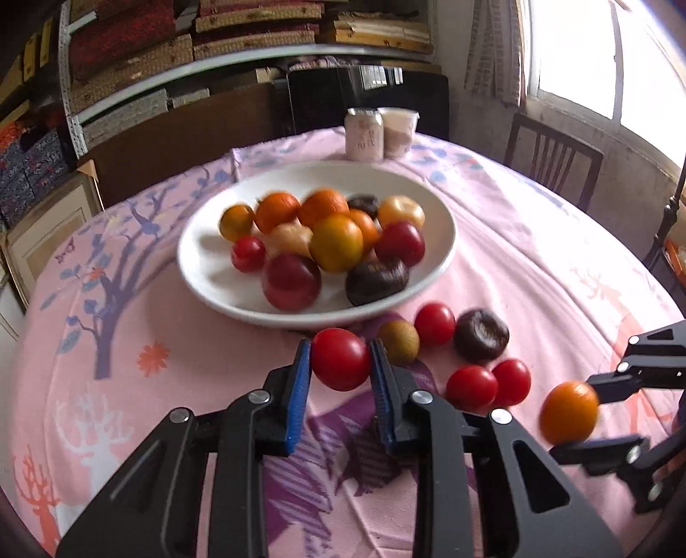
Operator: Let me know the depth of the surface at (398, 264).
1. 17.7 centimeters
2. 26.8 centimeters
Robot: 1
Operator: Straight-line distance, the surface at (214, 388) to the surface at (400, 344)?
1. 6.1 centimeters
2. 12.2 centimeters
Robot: 2
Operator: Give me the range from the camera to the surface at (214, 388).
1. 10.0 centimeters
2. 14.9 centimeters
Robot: 2
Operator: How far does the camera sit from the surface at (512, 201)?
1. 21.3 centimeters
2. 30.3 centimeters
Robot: 2
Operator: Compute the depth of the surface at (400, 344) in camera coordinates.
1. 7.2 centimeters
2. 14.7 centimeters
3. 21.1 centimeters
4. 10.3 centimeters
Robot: 2
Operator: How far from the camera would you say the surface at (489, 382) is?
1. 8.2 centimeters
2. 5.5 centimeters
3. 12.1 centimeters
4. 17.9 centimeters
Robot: 3
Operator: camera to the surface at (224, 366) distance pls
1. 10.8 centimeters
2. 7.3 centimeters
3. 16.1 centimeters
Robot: 3
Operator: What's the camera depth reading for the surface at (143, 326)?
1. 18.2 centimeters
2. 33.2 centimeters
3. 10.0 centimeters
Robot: 1
